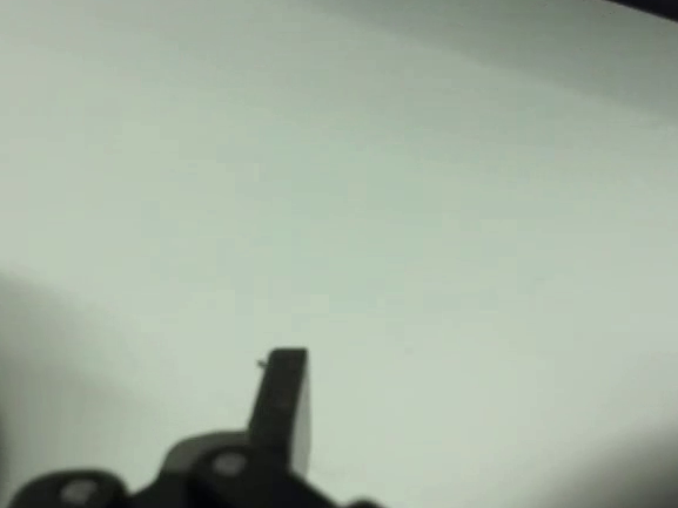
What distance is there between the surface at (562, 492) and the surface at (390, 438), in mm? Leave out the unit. 64
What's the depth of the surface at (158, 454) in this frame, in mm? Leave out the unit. 328
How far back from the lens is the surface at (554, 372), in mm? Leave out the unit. 297
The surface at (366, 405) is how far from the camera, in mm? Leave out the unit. 310
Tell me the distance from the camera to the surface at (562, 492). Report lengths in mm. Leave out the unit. 304
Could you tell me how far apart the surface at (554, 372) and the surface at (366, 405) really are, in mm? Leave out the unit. 68
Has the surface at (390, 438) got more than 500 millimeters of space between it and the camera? no
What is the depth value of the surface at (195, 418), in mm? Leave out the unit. 323
